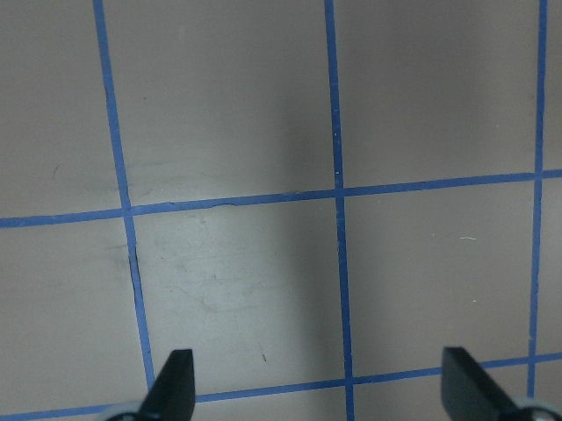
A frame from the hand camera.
### How far from the camera would you say the point at 69,175 is?
44.5cm, roughly.

### At what distance from the camera does the point at 393,161 appear?
Its depth is about 47.0cm.

### Roughly how far is the point at 393,161 from the point at 358,329 in the actual scene?
Best guess: 20.8cm.

### Find the depth of the point at 395,70.
About 45.4cm from the camera.

### 60cm: is the point at 500,46 farther than that from the camera? (Y/N)
N.

### Measure the straight-line distance from the point at 187,300 to the point at 500,46.
Approximately 46.2cm.

### What's the as-the-crow-flies distance from the point at 395,70 to the point at 69,175?
Best guess: 37.9cm.

### Work out how far the point at 358,329 is from the camera's viewpoint.
The camera is 50.0cm from the point at 358,329.

